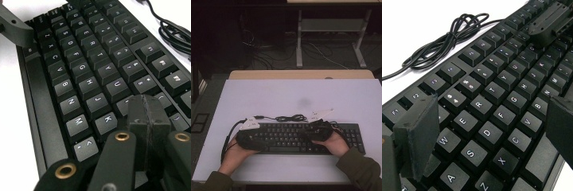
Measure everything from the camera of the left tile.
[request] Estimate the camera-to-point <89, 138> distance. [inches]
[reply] Approx. 4.6 in.
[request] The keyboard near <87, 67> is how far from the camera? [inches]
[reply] Approx. 6.0 in.
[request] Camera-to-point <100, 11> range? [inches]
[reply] Approx. 7.9 in.
